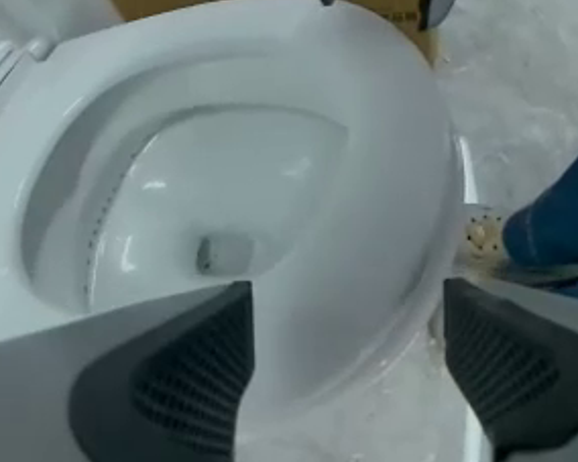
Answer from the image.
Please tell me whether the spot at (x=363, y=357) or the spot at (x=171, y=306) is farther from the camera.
The spot at (x=363, y=357), it's more distant.

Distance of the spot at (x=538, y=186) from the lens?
18.0 inches.

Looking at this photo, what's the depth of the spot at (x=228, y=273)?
That's 17.3 inches.

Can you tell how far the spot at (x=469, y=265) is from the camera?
Looks like 18.6 inches.

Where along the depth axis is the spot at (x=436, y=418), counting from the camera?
Roughly 16.5 inches from the viewpoint.

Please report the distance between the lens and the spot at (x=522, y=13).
About 21.9 inches from the camera.

